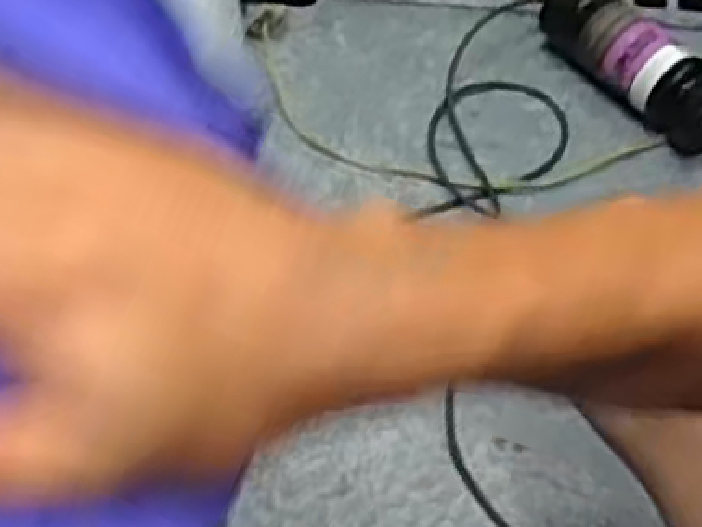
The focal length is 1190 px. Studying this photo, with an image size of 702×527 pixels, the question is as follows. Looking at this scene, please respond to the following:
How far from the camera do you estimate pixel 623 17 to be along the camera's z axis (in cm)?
130.8

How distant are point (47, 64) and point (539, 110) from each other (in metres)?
1.061

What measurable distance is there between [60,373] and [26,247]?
30 mm

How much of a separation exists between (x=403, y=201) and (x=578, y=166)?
8.24 inches

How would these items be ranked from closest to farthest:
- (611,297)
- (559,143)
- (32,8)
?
(32,8) → (611,297) → (559,143)

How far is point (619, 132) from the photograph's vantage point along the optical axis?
1.298 metres

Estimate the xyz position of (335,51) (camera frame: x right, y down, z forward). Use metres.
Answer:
(-0.018, -0.240, 1.355)

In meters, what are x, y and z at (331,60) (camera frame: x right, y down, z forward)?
(-0.022, -0.229, 1.349)

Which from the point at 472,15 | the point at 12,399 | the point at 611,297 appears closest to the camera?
the point at 12,399

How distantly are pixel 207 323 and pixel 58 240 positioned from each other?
4.0 centimetres

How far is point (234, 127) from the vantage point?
327 millimetres

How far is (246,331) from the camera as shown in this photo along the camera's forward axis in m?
0.288

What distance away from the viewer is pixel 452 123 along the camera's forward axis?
1.298 m

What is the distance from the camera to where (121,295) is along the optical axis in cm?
27.8

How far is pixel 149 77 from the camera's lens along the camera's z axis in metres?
0.317

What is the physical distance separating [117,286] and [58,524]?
2.25 inches

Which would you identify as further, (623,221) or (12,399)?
(623,221)

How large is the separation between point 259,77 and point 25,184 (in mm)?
1027

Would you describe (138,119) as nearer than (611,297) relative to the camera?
Yes

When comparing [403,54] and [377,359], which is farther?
[403,54]

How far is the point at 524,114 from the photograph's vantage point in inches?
51.48

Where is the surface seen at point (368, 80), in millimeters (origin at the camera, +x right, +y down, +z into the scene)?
(19, -204, 1339)

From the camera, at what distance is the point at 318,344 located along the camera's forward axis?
0.296 metres
